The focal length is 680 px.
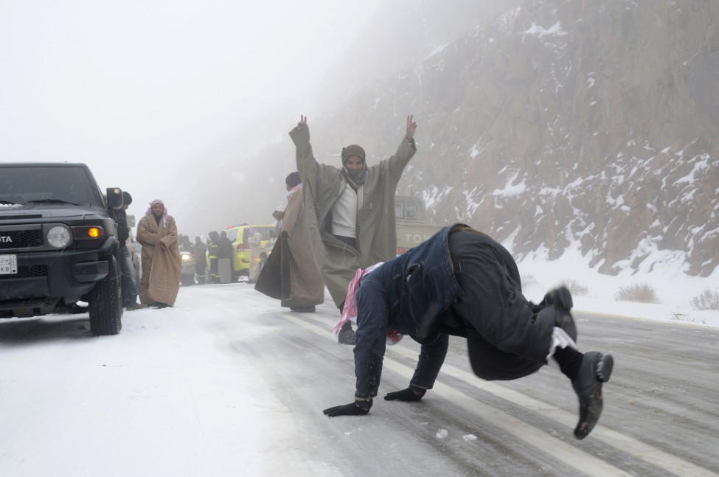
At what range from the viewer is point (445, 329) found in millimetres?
3537

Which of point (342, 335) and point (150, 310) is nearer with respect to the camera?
point (342, 335)

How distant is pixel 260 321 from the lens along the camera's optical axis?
852 cm

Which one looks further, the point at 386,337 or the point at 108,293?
the point at 108,293

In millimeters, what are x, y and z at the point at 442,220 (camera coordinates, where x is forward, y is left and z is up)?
(32438, -3963, 849)

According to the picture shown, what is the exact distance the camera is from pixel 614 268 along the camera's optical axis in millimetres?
22578

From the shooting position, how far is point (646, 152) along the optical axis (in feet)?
82.9

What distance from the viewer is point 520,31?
1304 inches

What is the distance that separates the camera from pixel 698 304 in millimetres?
12172

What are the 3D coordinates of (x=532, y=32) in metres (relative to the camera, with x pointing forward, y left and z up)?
(32.50, -8.33, 9.89)

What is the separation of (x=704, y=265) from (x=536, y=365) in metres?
19.0

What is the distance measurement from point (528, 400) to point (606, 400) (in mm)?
439

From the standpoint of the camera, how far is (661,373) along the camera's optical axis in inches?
182

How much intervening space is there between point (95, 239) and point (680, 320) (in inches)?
270

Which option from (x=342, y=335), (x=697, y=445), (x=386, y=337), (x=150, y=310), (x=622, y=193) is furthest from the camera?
(x=622, y=193)

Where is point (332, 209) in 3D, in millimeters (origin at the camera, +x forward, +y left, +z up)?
(7098, 279, 310)

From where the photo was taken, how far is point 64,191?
7.57m

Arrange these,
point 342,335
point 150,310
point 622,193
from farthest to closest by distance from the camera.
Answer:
point 622,193 > point 150,310 > point 342,335

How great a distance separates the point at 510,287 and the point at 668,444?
986 millimetres

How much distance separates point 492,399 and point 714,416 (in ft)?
3.83

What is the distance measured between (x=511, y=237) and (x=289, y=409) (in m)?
25.4

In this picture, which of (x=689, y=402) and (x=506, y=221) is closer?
(x=689, y=402)

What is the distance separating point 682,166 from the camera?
75.7ft
